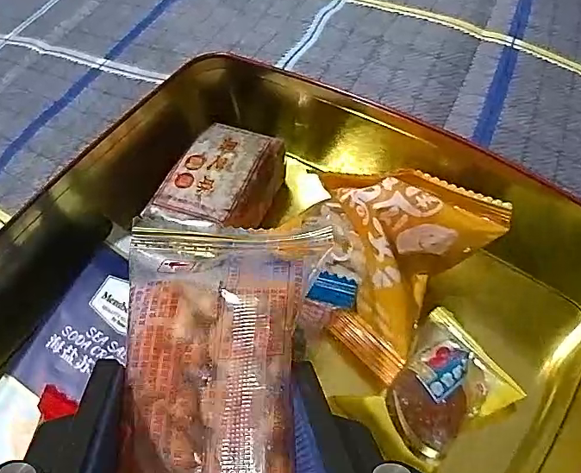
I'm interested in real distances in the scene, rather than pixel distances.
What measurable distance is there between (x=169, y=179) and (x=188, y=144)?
0.070 feet

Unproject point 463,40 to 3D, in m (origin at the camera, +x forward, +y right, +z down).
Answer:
(0.266, 0.097, -0.105)

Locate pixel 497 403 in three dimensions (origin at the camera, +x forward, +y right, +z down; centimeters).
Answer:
(14.9, 6.5, 5.0)

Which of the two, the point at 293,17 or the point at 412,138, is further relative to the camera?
the point at 293,17

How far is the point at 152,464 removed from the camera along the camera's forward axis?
0.343 feet

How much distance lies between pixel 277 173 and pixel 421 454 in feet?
0.386

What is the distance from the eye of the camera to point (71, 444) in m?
0.084

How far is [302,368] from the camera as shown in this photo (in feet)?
0.388

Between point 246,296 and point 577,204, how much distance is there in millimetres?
100

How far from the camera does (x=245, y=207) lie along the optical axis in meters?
0.189

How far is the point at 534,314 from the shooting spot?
6.89 inches

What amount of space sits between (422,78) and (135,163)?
147 millimetres

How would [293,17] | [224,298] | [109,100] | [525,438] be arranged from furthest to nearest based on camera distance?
[293,17] → [109,100] → [525,438] → [224,298]

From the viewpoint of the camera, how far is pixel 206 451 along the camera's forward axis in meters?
0.106

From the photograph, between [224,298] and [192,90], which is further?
[192,90]

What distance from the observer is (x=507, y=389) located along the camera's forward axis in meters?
0.149

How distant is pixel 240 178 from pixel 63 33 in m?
0.213

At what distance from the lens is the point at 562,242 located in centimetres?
15.6

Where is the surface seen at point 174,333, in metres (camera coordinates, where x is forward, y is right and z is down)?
(0.121, -0.027, 0.023)

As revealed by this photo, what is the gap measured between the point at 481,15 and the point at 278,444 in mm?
269

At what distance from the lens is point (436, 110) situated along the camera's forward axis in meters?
0.237

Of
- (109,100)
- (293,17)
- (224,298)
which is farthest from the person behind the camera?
(293,17)

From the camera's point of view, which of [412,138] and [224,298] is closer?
[224,298]
